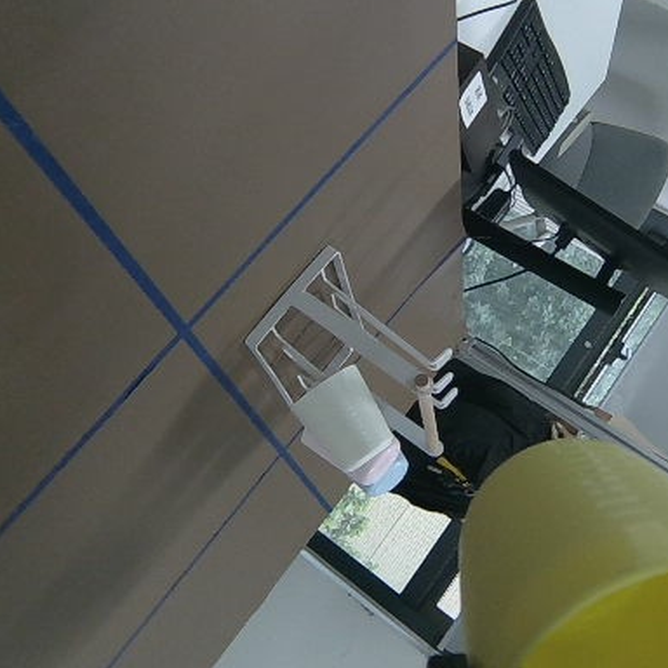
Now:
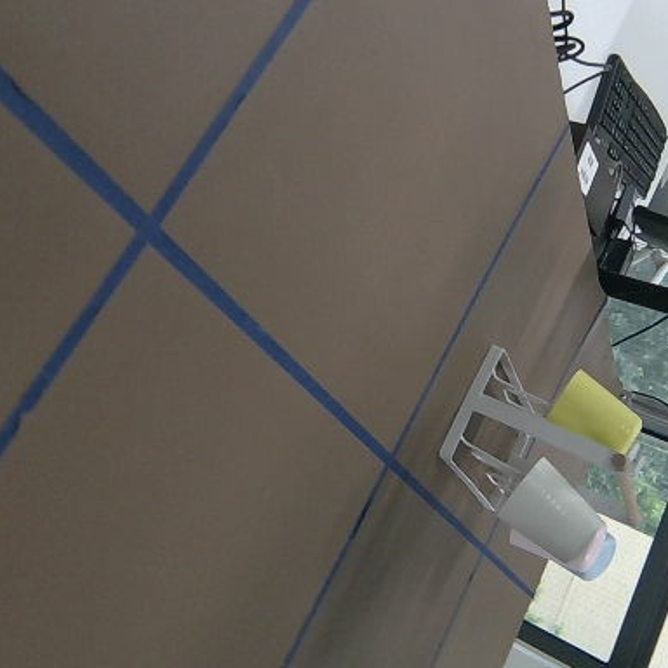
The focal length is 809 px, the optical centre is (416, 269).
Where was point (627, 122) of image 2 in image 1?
[529, 71]
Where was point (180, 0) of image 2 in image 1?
out of view
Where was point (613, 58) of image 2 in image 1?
[528, 0]
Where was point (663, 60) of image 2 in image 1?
[582, 25]
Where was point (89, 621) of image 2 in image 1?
out of view
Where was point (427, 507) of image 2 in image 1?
[222, 392]
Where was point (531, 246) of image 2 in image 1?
[389, 154]
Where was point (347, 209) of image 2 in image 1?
[167, 36]
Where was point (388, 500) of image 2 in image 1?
[176, 371]
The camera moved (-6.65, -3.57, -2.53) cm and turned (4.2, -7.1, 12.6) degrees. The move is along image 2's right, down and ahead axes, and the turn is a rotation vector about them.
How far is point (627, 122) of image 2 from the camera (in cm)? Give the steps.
Match in image 1: (529, 71)
Lens distortion: small
Without the rotation = (529, 71) rotated by (-4.2, 7.1, -12.6) degrees = (590, 98)
Parallax in x = 590 − 627 = -37 px
Pixels from centre = 590 − 416 = 174 px
Depth = (focal length × move right − pixels from centre × move ahead) / parallax = (809 × (-6.65) − 174 × (-2.53)) / (-37) = (-5379.85 − (-440.22)) / (-37) = -4939.63 / (-37) = 133.5 cm
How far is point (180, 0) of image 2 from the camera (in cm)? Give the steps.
Match in image 1: out of view, so can't triangulate
Estimated depth ≈ 37.6 cm
